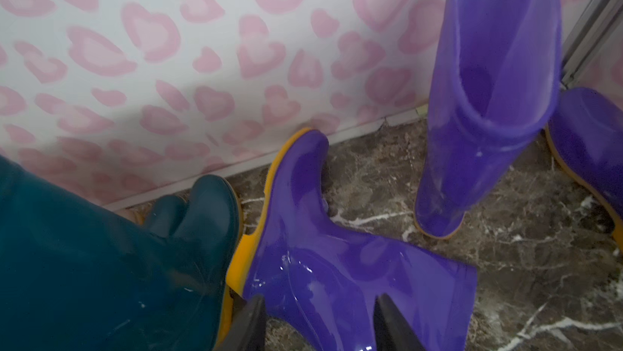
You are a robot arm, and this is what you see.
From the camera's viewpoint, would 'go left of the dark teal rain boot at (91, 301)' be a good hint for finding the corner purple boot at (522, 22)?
no
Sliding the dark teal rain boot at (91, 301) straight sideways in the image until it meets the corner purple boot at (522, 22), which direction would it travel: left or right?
right
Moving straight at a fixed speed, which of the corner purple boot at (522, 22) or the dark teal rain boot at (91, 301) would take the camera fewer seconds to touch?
the corner purple boot
